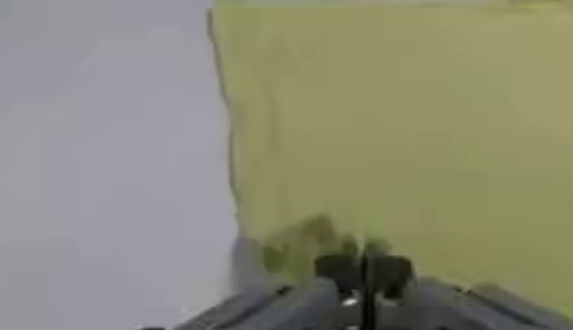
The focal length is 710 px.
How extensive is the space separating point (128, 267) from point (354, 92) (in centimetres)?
20.1

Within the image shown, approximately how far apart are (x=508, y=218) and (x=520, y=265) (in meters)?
0.034

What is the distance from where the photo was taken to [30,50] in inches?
19.63

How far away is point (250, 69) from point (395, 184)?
0.159m

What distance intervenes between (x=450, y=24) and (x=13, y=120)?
335 mm

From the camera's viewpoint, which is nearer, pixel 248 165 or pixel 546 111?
pixel 248 165

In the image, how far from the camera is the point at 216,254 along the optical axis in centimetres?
31.7

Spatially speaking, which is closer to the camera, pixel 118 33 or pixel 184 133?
pixel 184 133

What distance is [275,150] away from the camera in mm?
390

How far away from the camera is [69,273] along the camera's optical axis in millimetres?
306

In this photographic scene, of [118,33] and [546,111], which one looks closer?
[546,111]

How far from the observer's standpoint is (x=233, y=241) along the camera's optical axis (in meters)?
0.324

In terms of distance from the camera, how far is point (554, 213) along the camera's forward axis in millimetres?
342

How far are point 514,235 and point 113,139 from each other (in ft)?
0.722

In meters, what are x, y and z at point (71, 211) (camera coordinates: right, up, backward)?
(-0.101, -0.021, -0.342)

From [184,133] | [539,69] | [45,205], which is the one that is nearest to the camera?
[45,205]

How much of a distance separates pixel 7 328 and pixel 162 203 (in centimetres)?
9.4

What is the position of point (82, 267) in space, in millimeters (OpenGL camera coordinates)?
(-87, -43, -310)

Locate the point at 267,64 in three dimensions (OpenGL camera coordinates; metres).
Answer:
(-0.013, 0.070, -0.482)

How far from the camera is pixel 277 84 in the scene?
0.460 meters

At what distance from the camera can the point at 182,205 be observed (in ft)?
1.140

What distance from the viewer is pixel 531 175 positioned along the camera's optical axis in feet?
1.216

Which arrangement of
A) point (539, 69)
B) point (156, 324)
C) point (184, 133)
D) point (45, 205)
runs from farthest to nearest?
point (539, 69) > point (184, 133) > point (45, 205) > point (156, 324)
